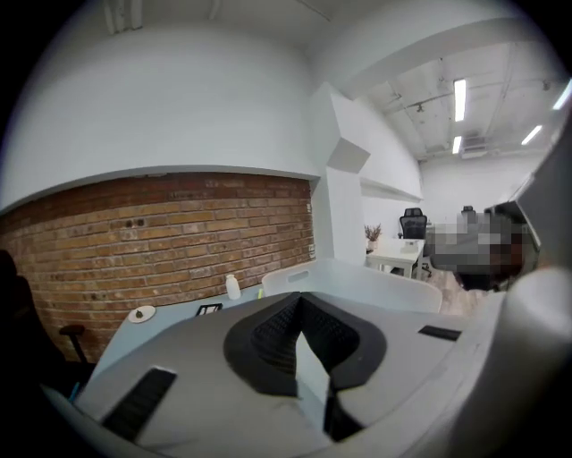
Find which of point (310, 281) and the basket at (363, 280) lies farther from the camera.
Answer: Point (310, 281).
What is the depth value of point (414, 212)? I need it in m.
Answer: 1.954 metres.
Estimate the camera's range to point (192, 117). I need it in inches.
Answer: 18.0 inches.
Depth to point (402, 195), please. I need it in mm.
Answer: 2148 millimetres.
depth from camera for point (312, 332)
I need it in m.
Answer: 0.080 metres.
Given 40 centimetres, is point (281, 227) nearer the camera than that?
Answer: No.
